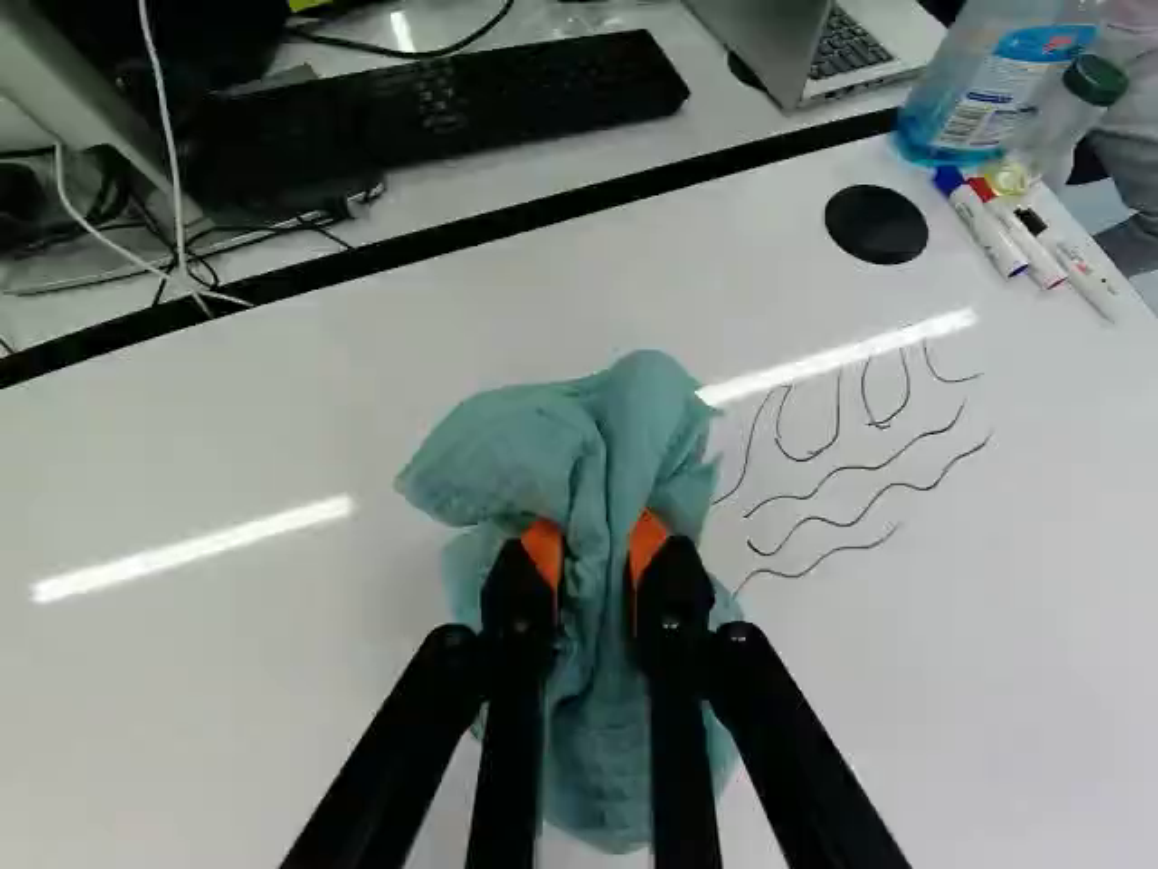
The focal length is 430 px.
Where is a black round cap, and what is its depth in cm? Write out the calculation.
Position in the image: (874, 225)
Edge pixels: (825, 224), (927, 224)
Size in the image = 927 - 825 = 102 px
Real size ~ 9.1 cm
Distance from the camera = focal length * real size / size in the image = 430 * 9.1 / 102 = 38.4 cm
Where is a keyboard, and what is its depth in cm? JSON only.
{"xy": [845, 49], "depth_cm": 42.0}
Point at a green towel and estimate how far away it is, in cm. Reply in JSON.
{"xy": [588, 451], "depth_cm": 15.5}
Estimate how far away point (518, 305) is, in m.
0.350
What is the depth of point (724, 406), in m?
0.322
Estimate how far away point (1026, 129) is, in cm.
35.7
